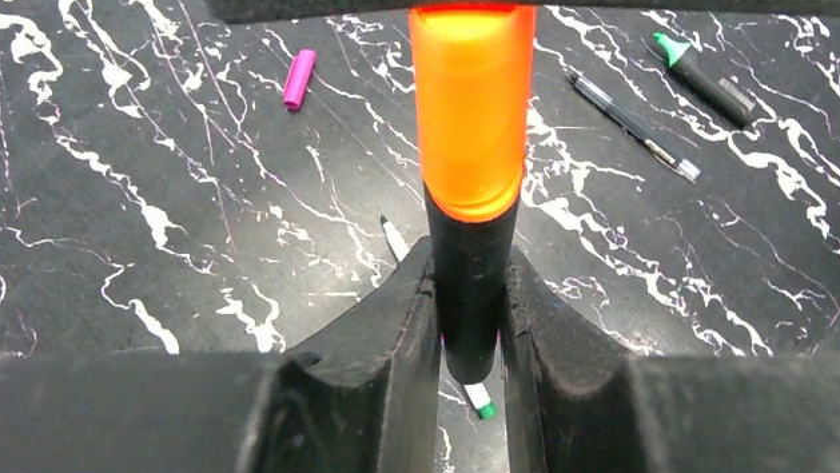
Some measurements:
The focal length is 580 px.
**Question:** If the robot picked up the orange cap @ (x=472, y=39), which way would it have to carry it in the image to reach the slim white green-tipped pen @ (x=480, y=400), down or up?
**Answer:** down

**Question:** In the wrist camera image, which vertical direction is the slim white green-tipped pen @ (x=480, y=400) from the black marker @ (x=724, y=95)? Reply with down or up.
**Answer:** down

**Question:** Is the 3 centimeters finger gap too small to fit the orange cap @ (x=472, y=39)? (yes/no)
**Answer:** no

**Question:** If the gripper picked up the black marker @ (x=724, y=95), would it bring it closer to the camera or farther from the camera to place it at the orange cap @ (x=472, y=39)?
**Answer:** closer

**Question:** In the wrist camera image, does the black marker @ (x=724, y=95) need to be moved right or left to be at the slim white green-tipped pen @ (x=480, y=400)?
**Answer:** left

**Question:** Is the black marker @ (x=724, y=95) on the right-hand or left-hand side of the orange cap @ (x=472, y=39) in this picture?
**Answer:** right

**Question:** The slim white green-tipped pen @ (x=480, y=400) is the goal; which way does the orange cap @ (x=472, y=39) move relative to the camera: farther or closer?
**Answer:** farther

